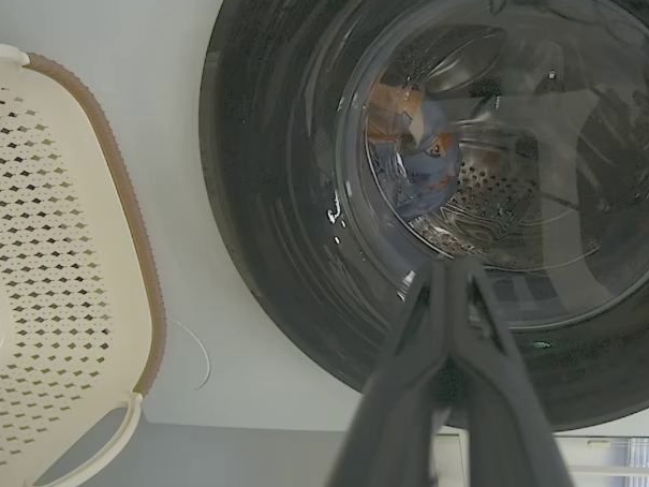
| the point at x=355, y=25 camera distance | 36.0 cm |
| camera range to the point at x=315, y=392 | 56.1 cm |
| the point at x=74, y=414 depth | 46.9 cm |
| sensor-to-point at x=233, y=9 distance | 36.1 cm |
